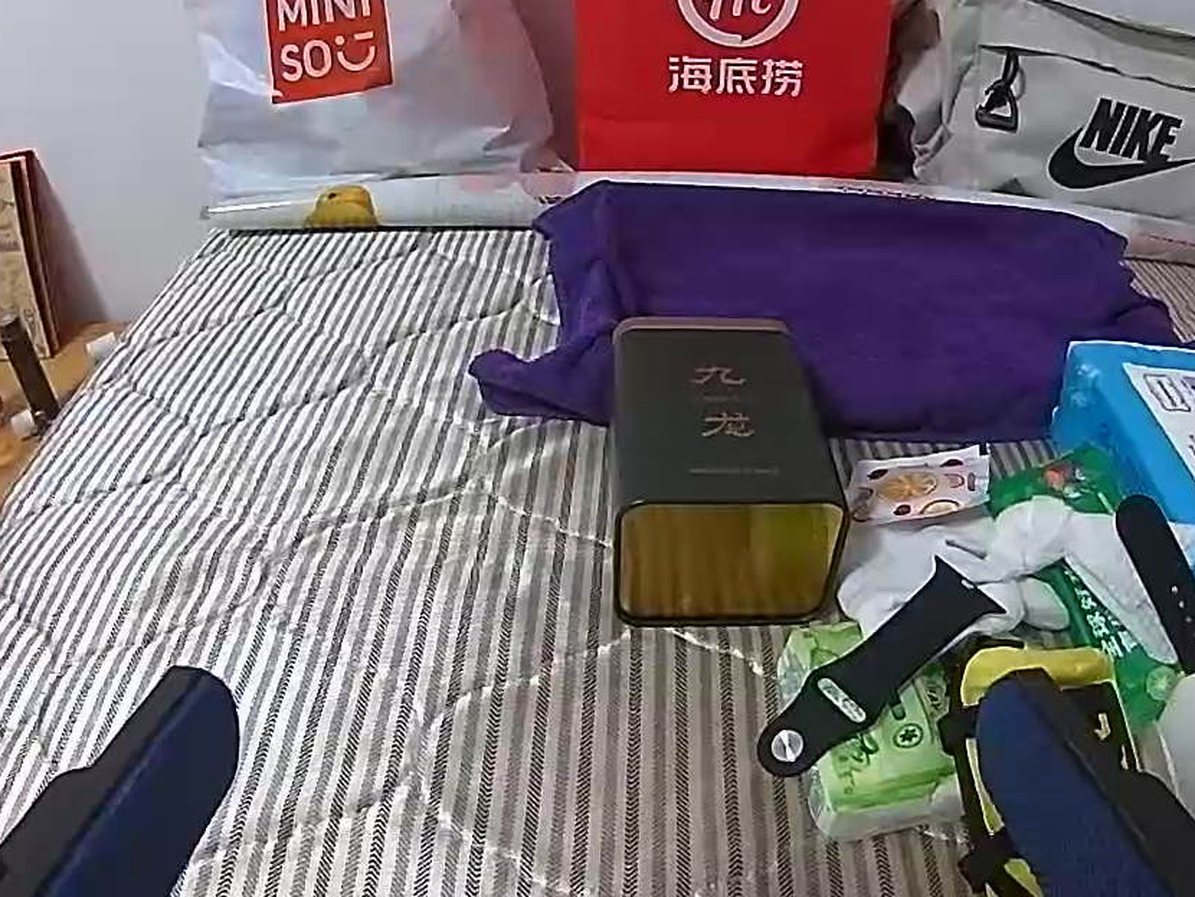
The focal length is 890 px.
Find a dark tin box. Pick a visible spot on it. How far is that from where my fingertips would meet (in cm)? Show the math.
Where the fingertips would meet: at (609, 651), depth: about 13.1 cm
Dark tin box: at (720, 468), depth: about 30.0 cm
Ahead = object depth - fingertip depth = 30.0 - 13.1 = 16.9 cm
Right of the fingertips: about 3.8 cm
Down from the fingertips: about -1.9 cm
Straight-line distance = sqrt(ahead^2 + right^2 + down^2) = sqrt(16.9^2 + 3.8^2 + (-1.9)^2) = 17.4 cm
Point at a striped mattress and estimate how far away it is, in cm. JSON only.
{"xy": [339, 576], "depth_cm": 33.9}
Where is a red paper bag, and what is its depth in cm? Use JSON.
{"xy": [734, 0], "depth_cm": 56.0}
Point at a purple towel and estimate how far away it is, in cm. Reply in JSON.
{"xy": [857, 303], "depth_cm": 50.5}
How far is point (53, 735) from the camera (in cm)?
26.9
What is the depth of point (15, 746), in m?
0.262
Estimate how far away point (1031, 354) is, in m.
0.459
